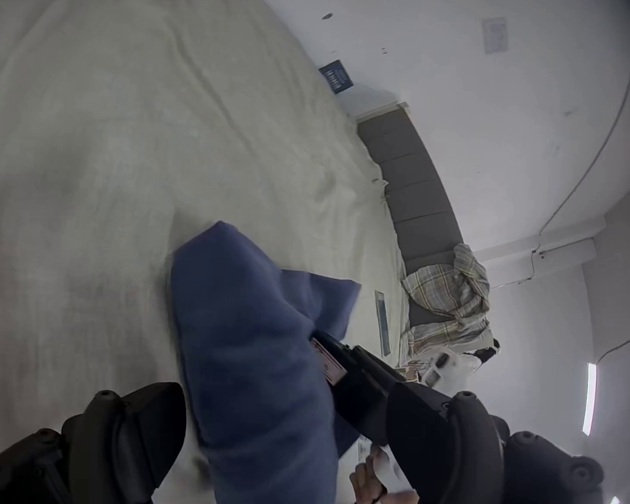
<question>What's the distance to the surface at [443, 151] from the camera position?</question>
<answer>Around 1612 millimeters.</answer>
<question>As seen in the photo, which lies farther from the camera: the surface at [87, 206] or the surface at [291, 163]?</question>
<answer>Probably the surface at [291, 163].</answer>
<question>Where along the depth axis is the surface at [390, 164], counting from the camera?</question>
<answer>1041 millimeters, roughly.</answer>
<question>Depth estimate for the surface at [424, 302], please.</question>
<answer>Roughly 801 millimeters.</answer>
